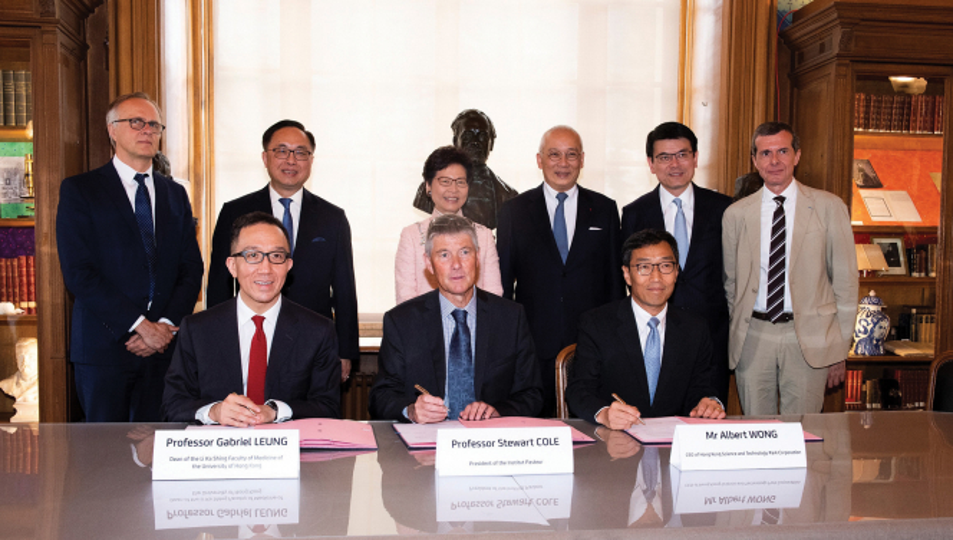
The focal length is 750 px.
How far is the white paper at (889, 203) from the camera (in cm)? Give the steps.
Edges: (858, 190), (921, 220)
Actual size ≈ 38.5 cm
Size in pixels = √((921 - 858)² + (220 - 190)²) = 70 px
Depth = focal length · actual size / size in pixels = 750 · 38.5 / 70 = 412.5 cm
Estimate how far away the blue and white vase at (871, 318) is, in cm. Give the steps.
Edges: (873, 289), (866, 355)
Actual size ≈ 36.9 cm
Size in pixels = √((873 - 866)² + (355 - 289)²) = 66 px
Depth = focal length · actual size / size in pixels = 750 · 36.9 / 66 = 419.3 cm
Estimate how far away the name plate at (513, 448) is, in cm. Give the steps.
Edges: (436, 453), (573, 450)
Actual size ≈ 26.9 cm
Size in pixels = √((573 - 436)² + (453 - 450)²) = 137 px
Depth = focal length · actual size / size in pixels = 750 · 26.9 / 137 = 147.3 cm
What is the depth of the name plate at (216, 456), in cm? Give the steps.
Edges: (152, 453), (300, 452)
Actual size ≈ 27.8 cm
Size in pixels = √((300 - 152)² + (453 - 452)²) = 148 px
Depth = focal length · actual size / size in pixels = 750 · 27.8 / 148 = 140.9 cm
